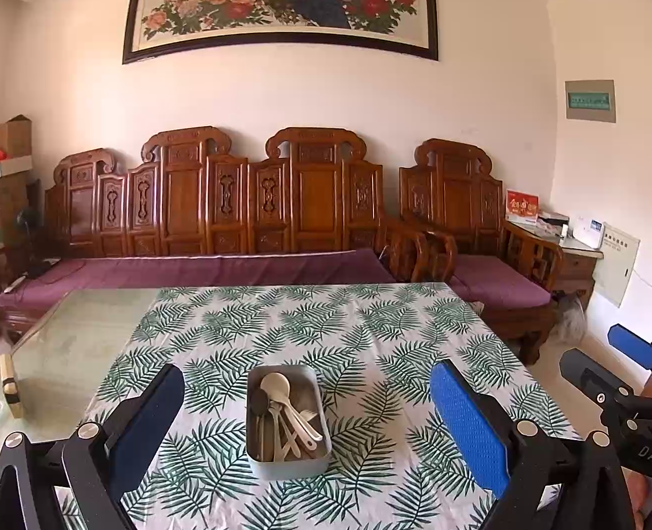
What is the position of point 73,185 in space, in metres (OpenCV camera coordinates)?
(-1.534, -0.517, 1.362)

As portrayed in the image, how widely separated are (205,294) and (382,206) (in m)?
1.069

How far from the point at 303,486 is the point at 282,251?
130.3 centimetres

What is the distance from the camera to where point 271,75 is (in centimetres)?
139.2

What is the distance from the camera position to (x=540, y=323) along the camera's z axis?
4.027 feet

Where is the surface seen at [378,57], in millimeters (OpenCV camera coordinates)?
(307, -1148, 1405)

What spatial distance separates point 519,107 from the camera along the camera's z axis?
1.558m

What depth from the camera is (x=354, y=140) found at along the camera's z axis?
5.001ft

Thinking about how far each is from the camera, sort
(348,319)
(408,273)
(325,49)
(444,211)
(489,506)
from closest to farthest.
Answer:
(489,506) → (348,319) → (408,273) → (325,49) → (444,211)

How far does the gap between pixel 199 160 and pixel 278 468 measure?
1512 millimetres

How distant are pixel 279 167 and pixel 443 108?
39.93 inches

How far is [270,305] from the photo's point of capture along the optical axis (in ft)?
2.790

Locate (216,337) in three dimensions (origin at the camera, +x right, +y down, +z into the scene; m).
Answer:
(-0.262, 0.174, 0.690)

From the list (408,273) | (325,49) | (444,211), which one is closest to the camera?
(408,273)

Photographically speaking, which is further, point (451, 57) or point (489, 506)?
point (451, 57)

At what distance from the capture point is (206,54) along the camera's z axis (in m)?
1.292

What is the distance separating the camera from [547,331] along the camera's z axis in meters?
1.268

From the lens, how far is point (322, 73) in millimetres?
1417

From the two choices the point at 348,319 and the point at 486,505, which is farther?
the point at 348,319

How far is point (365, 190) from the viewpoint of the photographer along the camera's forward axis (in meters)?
1.590

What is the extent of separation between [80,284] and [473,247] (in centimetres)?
212.9

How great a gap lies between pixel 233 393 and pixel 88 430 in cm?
52.1

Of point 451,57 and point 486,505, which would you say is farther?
point 451,57
